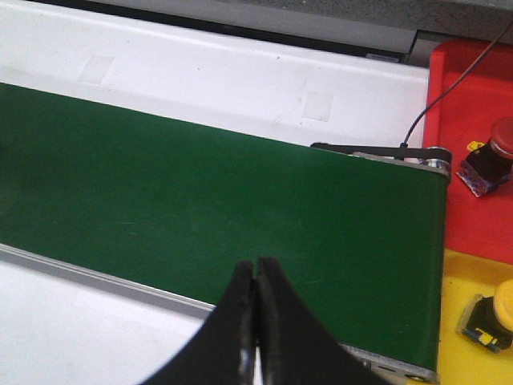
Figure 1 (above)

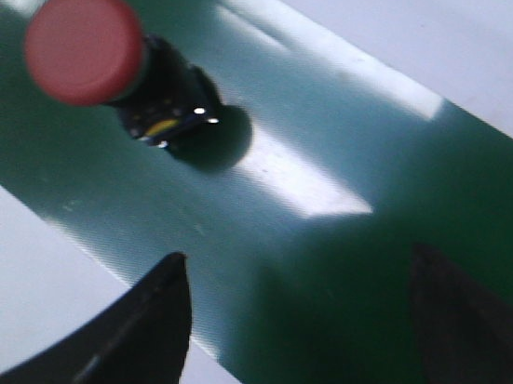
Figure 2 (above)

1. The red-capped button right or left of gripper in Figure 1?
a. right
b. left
a. right
